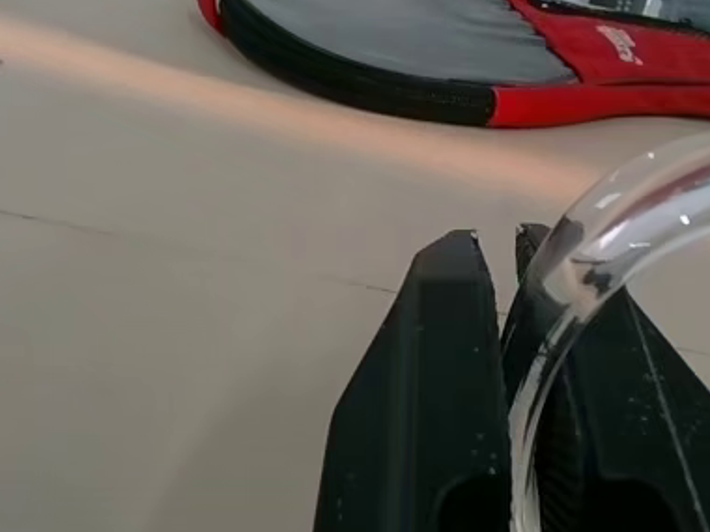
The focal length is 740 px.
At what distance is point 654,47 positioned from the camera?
351 millimetres

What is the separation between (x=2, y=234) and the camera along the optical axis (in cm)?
19.5

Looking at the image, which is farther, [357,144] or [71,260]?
[357,144]

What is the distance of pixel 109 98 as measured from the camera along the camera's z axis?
27.0cm

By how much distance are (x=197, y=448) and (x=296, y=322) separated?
4.4cm

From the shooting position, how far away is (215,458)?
0.142m

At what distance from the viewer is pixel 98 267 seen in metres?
0.187

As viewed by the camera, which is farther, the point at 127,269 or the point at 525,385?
the point at 127,269

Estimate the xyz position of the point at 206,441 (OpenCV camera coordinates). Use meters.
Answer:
(-0.027, 0.033, 0.145)

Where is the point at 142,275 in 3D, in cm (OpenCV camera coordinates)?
(-5.1, 0.2, 18.7)

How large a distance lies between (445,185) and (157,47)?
0.151 meters

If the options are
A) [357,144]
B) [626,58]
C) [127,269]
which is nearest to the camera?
[127,269]

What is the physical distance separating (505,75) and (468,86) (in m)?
0.024

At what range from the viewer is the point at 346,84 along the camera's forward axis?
0.282 metres

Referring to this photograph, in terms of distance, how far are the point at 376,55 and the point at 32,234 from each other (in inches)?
6.17

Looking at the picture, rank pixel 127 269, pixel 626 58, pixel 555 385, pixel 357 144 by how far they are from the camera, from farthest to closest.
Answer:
pixel 626 58 > pixel 357 144 > pixel 127 269 > pixel 555 385

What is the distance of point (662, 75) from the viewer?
1.082ft

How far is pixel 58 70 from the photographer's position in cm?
28.5

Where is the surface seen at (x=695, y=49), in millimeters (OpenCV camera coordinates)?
(175, -111, 356)

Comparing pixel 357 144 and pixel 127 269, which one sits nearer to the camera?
pixel 127 269

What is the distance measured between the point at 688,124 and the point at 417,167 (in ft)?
0.511

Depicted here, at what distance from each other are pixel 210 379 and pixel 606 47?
0.892 ft

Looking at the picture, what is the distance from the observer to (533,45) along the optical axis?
13.28 inches
